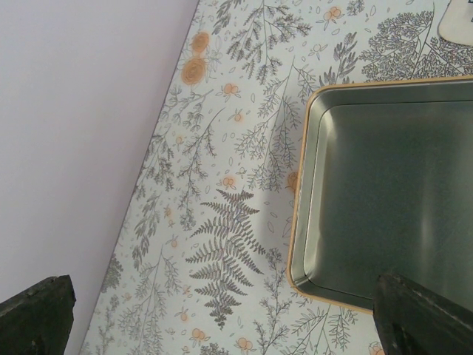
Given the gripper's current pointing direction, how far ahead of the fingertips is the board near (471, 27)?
About 9.4 in along the axis.

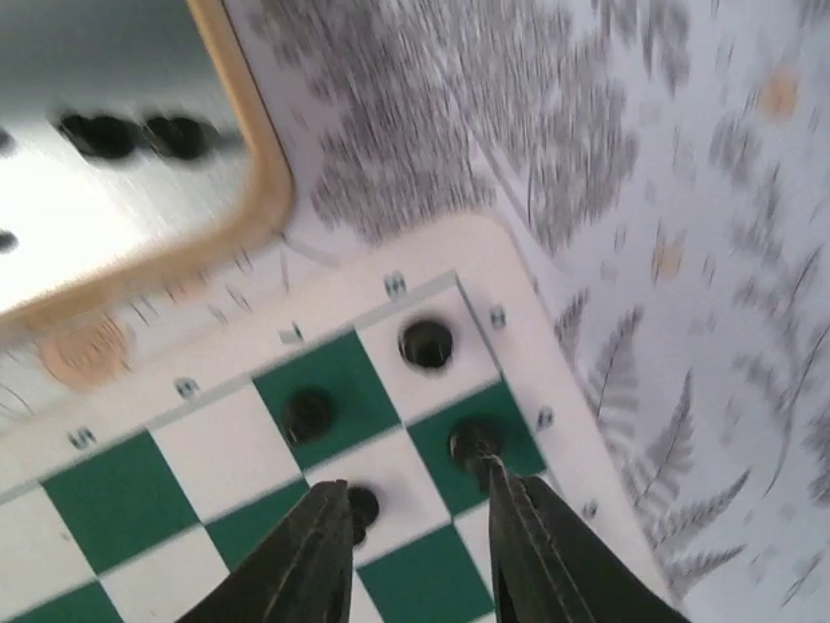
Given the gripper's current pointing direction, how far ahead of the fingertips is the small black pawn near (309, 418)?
About 3.1 in along the axis.

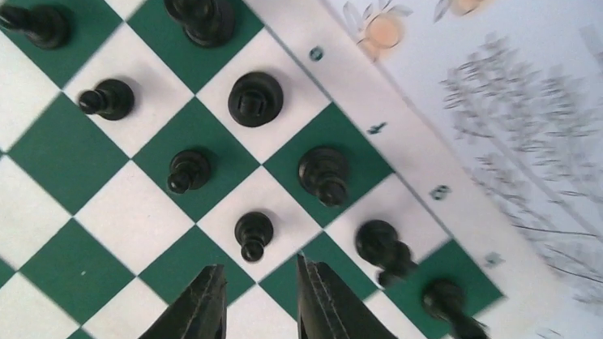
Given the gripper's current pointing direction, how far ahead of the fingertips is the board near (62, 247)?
About 1.7 in along the axis.

